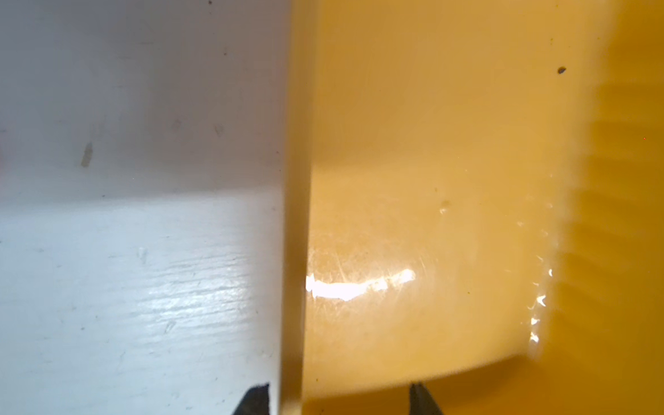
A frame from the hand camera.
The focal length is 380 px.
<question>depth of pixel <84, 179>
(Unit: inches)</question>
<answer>5.1 in</answer>
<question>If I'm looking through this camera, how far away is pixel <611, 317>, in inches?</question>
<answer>6.8 in</answer>
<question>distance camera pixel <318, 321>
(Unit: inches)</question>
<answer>6.5 in</answer>
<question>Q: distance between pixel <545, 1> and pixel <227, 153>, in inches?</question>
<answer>5.4 in</answer>
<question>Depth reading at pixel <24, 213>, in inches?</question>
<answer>5.0 in</answer>
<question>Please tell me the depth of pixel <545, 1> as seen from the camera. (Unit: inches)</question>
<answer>5.8 in</answer>
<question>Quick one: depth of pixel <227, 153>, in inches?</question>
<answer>5.5 in</answer>
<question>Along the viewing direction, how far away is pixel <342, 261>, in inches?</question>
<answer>6.3 in</answer>
